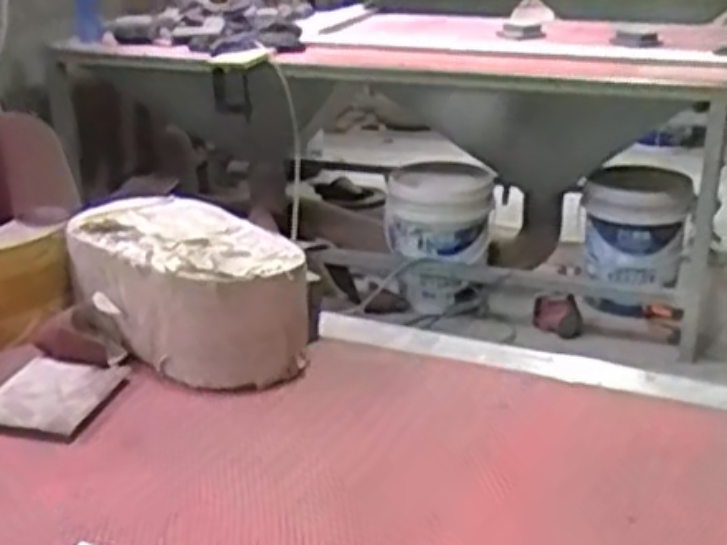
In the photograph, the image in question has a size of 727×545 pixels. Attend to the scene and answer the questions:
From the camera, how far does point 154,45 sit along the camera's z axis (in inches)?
105.25

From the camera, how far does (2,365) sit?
0.999 metres

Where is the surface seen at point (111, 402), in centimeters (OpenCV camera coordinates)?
(-23.2, 11.9, 93.1)

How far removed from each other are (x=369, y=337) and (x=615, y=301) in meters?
1.641

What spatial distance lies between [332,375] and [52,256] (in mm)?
336

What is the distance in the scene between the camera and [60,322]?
99.6cm

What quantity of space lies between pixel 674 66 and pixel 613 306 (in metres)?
0.607

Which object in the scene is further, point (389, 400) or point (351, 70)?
point (351, 70)

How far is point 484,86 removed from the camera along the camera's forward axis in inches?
103.24

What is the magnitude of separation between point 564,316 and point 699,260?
0.352m

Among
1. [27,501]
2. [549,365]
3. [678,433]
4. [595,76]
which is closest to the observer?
[27,501]

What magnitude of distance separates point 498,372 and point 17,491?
0.460m

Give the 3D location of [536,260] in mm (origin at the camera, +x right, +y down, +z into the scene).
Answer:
(482, -35, 2853)

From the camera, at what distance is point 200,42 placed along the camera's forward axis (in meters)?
2.607

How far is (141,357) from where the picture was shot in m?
0.999

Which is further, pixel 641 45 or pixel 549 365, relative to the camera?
pixel 641 45

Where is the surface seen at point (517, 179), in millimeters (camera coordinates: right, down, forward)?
(419, -253, 2772)

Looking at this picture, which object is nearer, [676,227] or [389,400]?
[389,400]

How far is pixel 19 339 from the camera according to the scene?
3.326ft

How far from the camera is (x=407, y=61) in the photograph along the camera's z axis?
2586 mm

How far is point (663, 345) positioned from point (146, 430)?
1.778 meters

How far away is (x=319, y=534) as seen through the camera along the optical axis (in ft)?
2.472

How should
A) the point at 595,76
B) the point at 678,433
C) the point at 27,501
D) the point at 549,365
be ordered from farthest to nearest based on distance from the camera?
the point at 595,76, the point at 549,365, the point at 678,433, the point at 27,501
